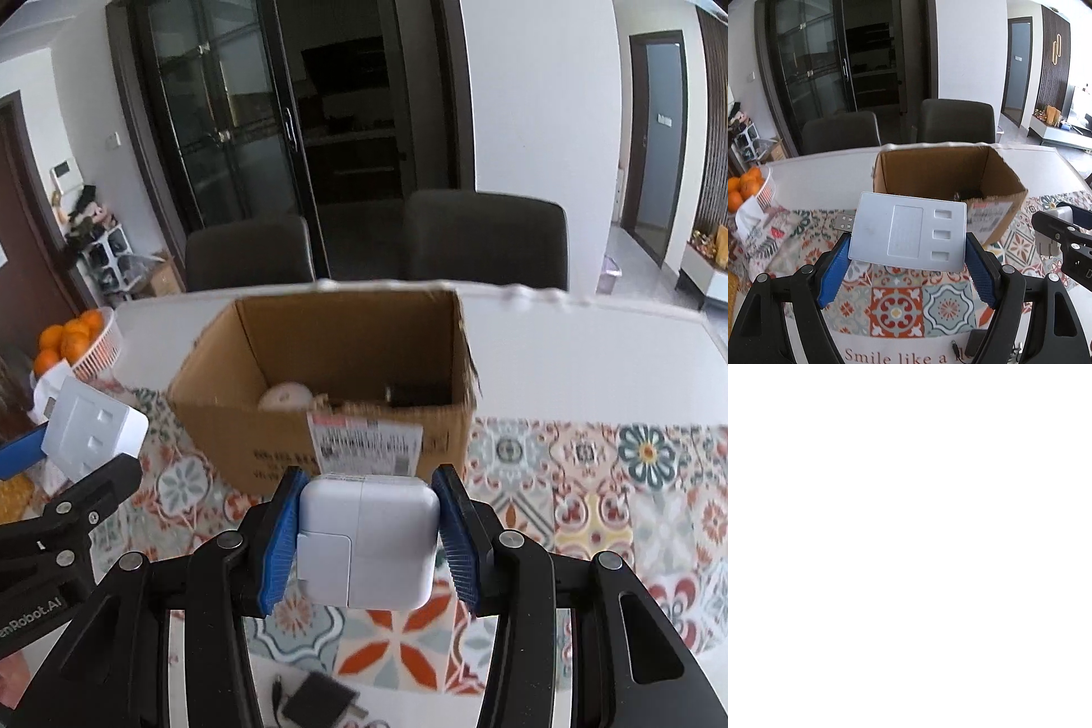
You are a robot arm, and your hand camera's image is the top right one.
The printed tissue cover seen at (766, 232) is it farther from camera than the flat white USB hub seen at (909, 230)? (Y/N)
Y.
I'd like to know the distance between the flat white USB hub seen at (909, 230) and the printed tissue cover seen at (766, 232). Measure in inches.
About 15.6 in.
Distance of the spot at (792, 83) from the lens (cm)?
About 113.7 cm.
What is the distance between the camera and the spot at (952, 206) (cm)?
About 11.4 cm.
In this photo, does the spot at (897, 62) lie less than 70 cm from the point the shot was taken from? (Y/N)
N.
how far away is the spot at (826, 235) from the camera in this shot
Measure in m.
About 0.358 m.
